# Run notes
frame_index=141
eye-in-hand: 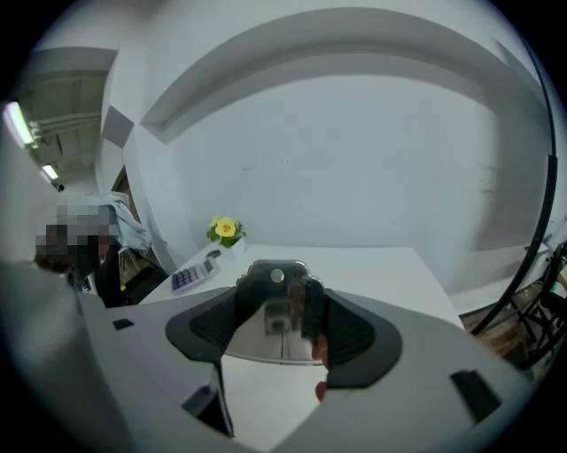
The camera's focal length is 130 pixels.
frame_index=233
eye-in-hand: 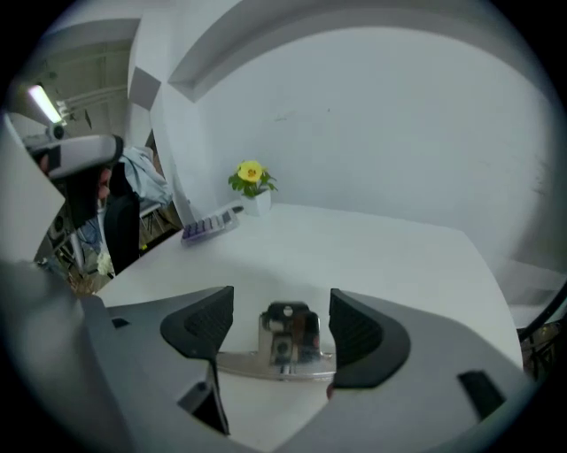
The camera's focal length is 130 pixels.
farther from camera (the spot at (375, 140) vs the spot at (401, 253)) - the spot at (375, 140)
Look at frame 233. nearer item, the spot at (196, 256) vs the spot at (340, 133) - the spot at (196, 256)
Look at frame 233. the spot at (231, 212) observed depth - 14.5in
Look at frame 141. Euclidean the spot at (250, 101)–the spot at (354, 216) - 24.0in
